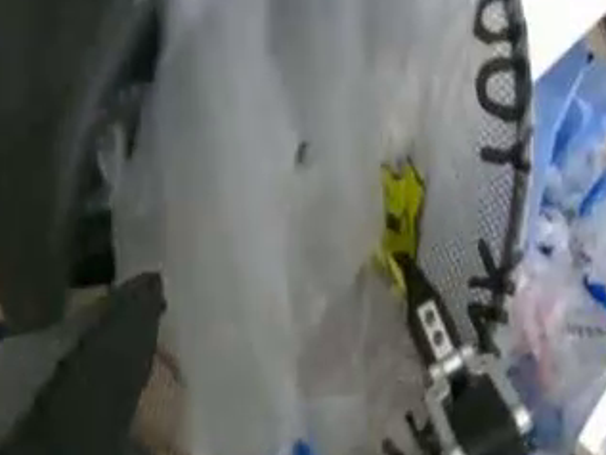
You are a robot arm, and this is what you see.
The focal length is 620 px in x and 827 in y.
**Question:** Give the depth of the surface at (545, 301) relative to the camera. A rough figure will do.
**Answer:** 0.90 metres

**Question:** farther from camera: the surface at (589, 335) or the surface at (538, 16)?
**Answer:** the surface at (589, 335)

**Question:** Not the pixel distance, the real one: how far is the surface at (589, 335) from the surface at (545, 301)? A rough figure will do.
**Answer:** 0.07 metres

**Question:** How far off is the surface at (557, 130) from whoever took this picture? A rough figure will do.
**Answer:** 0.95 metres

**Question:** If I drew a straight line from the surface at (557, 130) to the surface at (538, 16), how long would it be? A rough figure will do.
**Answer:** 0.33 metres

